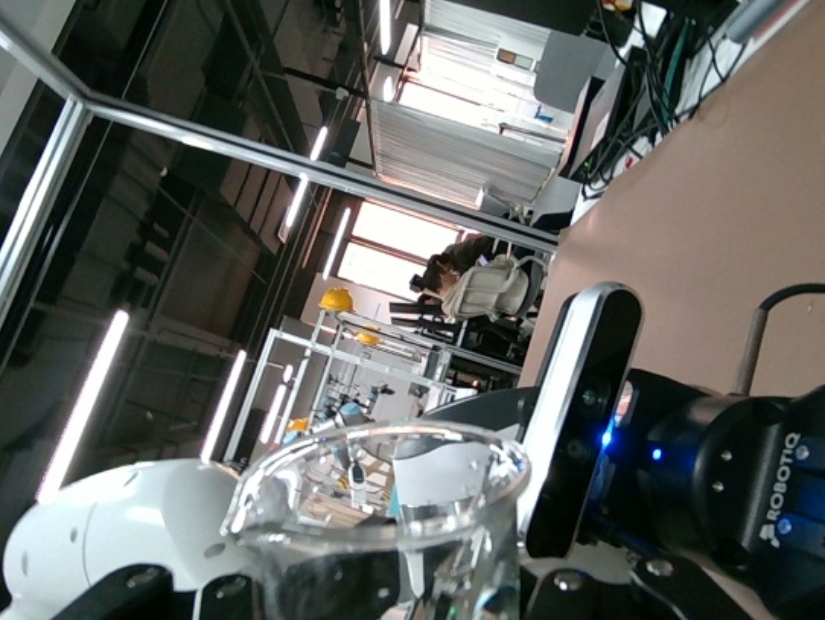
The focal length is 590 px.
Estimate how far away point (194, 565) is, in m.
0.357
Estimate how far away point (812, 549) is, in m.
0.157
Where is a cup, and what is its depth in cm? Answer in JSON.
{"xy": [378, 527], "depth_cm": 10.8}
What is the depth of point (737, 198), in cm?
55.5
